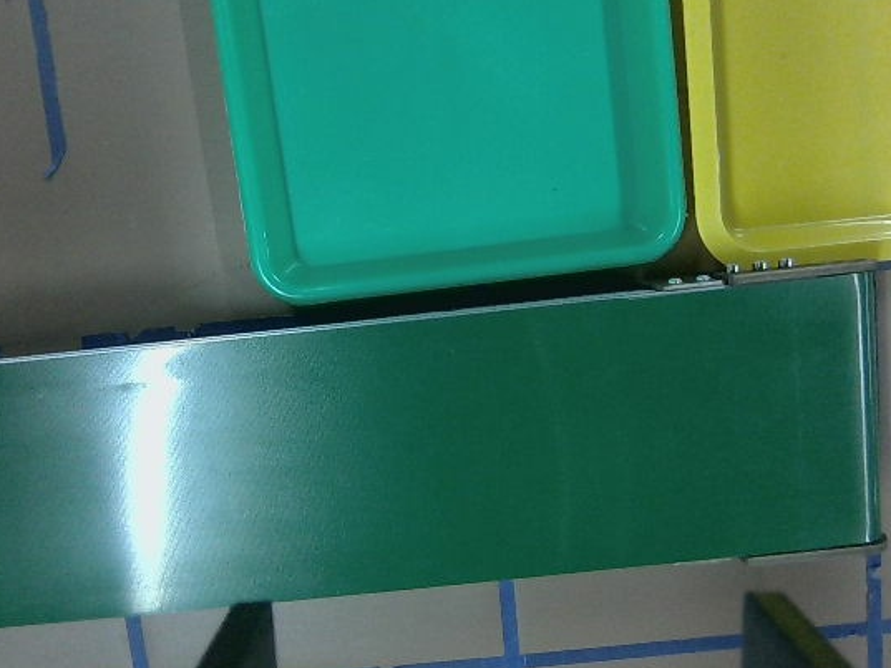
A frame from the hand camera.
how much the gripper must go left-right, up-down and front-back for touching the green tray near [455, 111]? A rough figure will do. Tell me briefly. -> Move 0 in to the left, 6 in up and 12 in forward.
